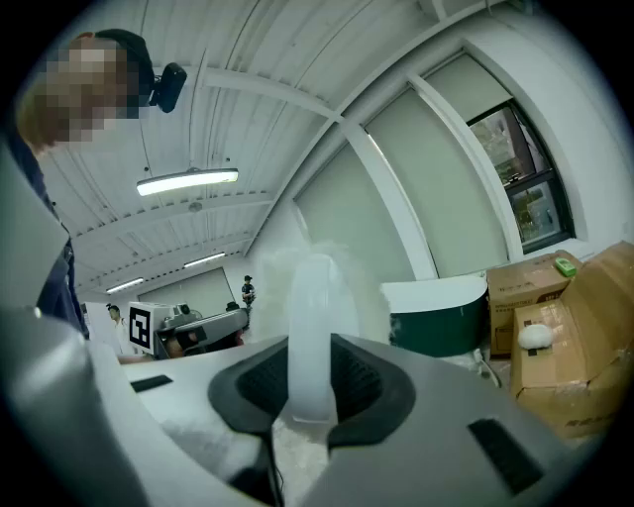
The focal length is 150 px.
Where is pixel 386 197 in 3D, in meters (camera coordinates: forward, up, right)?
(1.490, 0.643, 0.760)

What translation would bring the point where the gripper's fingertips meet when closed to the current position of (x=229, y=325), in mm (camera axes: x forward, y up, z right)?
(62, -36, -107)

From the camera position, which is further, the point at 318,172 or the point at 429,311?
the point at 318,172

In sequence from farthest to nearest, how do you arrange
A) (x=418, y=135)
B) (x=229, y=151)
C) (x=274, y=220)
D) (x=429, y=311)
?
1. (x=274, y=220)
2. (x=229, y=151)
3. (x=418, y=135)
4. (x=429, y=311)

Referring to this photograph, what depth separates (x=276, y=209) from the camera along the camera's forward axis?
3.04m

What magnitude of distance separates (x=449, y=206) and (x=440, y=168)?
381mm

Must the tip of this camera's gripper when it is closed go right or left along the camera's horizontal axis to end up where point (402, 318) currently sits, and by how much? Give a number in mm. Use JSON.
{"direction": "right", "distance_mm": 663}

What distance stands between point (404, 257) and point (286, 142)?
2.15 m

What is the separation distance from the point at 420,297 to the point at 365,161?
165.0 cm

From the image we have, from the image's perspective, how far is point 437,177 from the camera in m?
1.14

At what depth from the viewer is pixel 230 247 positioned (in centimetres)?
408.1

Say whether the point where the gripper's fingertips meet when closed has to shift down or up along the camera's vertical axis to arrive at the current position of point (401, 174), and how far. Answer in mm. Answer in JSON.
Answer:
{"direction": "up", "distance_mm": 945}

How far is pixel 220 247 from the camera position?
141.61 inches

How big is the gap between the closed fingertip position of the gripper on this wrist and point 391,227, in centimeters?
182.5

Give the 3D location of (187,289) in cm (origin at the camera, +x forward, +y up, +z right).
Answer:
(365.1, -100.7, -391.4)

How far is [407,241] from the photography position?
144.9 centimetres

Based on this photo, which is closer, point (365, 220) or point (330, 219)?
point (365, 220)

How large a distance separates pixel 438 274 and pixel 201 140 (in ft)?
9.65

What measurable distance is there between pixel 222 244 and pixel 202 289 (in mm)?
1731

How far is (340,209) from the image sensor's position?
2.10 m

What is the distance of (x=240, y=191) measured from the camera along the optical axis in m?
2.29

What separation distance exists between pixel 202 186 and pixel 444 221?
3.02 metres

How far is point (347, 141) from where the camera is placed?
168.4 cm

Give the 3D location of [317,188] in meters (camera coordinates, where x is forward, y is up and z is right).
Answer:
(2.295, 1.094, 0.005)

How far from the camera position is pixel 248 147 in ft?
5.06

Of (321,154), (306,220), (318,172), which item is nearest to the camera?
(321,154)

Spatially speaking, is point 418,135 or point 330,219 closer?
point 418,135
